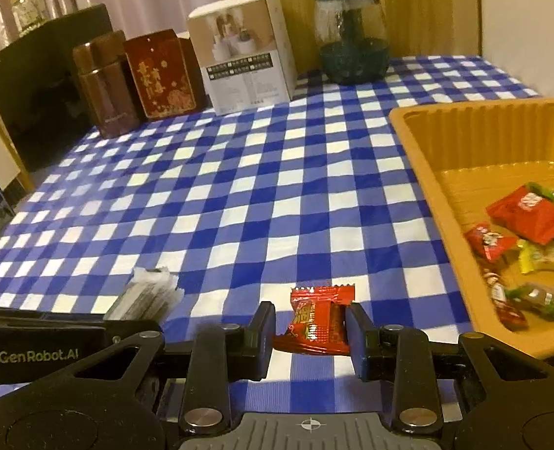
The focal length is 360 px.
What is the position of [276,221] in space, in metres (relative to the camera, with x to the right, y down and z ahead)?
(-0.001, -0.003, 0.348)

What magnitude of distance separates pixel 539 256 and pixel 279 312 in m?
0.20

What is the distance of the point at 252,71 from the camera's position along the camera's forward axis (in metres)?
0.56

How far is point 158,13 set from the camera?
4.404ft

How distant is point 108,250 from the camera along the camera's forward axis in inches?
14.74

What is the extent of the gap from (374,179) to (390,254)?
111 millimetres

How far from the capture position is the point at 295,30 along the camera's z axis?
635 mm

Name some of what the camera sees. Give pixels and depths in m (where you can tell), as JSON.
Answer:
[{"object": "small red wrapped candy", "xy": [317, 319], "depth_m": 0.137}, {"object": "orange tray", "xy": [428, 158]}]

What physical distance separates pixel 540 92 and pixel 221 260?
1.802 ft

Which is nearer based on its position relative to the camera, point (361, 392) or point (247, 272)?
point (361, 392)

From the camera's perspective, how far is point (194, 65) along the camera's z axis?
2.004 feet

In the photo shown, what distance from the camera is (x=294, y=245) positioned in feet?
1.04

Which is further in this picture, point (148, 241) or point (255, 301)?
point (148, 241)

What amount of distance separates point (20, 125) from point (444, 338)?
1.13m

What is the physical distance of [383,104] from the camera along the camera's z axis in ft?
1.68

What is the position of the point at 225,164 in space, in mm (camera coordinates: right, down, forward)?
(-68, -78, 467)

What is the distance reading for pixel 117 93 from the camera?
2.024 ft
